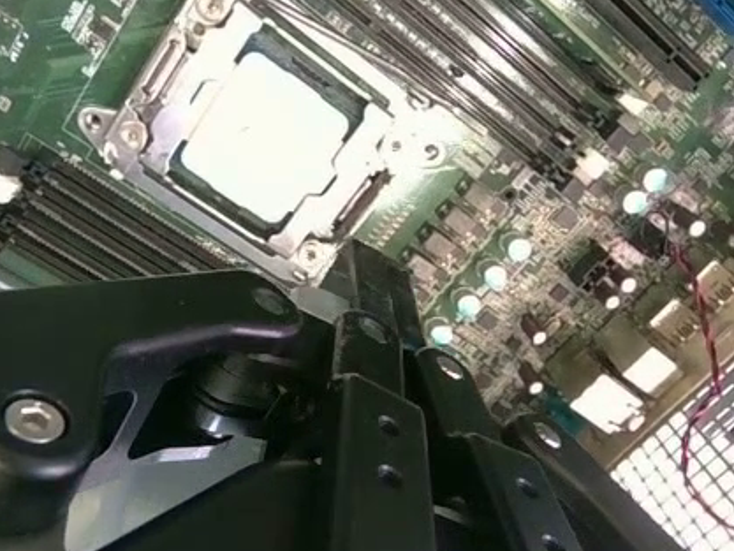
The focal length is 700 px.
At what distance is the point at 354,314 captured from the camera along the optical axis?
12.6cm

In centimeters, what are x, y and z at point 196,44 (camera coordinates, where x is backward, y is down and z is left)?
(-21.2, -6.9, 5.2)

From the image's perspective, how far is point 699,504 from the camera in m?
0.22

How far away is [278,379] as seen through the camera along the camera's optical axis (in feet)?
0.36

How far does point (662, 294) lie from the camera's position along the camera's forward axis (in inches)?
10.18

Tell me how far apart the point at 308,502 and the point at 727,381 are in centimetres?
20.2

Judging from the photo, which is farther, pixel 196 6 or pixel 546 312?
pixel 546 312

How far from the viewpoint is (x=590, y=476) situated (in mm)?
110

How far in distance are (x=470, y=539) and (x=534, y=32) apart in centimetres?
17.8

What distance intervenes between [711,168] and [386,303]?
163mm

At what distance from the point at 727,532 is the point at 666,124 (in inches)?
5.19

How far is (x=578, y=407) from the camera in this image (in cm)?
25.1

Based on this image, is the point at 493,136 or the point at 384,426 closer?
the point at 384,426

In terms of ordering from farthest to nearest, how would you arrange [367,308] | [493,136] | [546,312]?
[546,312] → [493,136] → [367,308]

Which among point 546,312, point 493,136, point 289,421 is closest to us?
point 289,421

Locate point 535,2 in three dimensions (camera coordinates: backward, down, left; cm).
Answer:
(-22.1, -8.3, -5.1)

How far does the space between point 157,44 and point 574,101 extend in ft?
0.44

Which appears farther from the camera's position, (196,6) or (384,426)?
(196,6)

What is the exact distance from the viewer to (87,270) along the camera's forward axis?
0.790 ft

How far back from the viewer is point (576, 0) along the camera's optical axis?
22.2 centimetres

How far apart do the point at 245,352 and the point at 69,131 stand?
0.502 ft

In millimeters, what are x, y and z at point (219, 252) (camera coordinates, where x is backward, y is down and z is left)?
(-244, -8, 52)

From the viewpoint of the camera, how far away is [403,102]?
23.0cm
